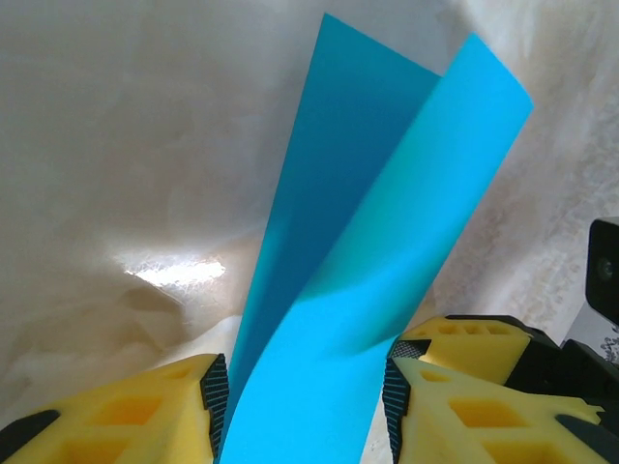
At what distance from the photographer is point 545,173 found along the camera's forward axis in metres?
0.213

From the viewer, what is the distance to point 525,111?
16.3 cm

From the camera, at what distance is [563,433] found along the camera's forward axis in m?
0.058

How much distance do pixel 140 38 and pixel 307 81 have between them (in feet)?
0.122

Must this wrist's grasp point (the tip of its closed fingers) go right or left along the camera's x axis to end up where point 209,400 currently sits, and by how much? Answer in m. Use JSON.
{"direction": "left", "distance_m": 0.021}

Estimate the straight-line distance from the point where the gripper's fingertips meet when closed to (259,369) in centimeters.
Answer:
3.2

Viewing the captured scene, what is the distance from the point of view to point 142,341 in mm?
89

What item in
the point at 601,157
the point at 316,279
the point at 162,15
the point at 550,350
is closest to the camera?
the point at 162,15

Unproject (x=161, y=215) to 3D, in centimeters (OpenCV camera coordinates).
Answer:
(-3.0, -0.4, 7.9)

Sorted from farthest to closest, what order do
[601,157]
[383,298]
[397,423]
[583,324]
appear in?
[583,324] → [601,157] → [383,298] → [397,423]

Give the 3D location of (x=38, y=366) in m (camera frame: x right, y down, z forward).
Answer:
(-0.053, 0.026, 0.076)

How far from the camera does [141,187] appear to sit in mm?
74

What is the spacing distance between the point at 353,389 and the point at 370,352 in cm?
2.0

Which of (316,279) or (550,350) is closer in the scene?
(316,279)

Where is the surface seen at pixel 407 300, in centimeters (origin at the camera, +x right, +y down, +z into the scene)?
(4.5, 2.8, 16.4)

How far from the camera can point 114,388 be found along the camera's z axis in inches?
2.84

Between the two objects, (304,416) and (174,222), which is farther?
(304,416)

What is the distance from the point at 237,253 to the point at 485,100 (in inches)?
4.10

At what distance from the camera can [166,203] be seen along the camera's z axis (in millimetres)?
79

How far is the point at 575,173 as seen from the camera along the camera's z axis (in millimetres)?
251

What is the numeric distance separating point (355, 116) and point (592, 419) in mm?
122

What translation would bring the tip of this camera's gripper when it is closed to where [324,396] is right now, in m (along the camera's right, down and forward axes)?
(0.008, 0.032, 0.062)

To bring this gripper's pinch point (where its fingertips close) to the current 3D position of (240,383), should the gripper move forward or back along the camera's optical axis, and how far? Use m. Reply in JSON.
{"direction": "forward", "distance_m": 0.024}

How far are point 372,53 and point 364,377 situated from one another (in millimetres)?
134

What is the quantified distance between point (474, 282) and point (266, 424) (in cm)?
14.0

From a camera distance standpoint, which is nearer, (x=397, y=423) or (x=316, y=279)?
(x=397, y=423)

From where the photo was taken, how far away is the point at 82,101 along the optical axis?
0.062m
